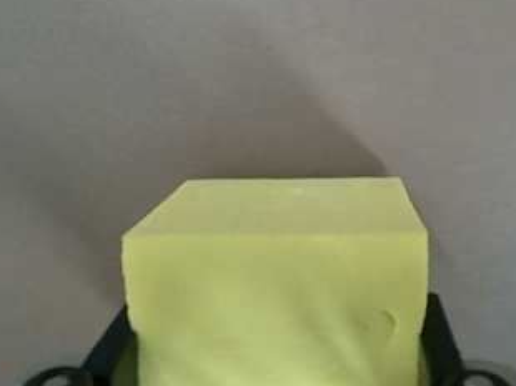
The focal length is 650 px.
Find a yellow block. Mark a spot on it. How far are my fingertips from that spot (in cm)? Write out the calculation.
Where the fingertips would meet: at (284, 345), depth: about 16.4 cm
Yellow block: at (277, 293), depth: about 13.0 cm
Ahead = object depth - fingertip depth = 13.0 - 16.4 = -3.4 cm
Right of the fingertips: about 0.1 cm
Down from the fingertips: about -2.3 cm
Straight-line distance = sqrt(ahead^2 + right^2 + down^2) = sqrt((-3.4)^2 + 0.1^2 + (-2.3)^2) = 4.1 cm
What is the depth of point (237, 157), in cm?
19.3
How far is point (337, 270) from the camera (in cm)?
13.0
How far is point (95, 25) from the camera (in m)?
0.19
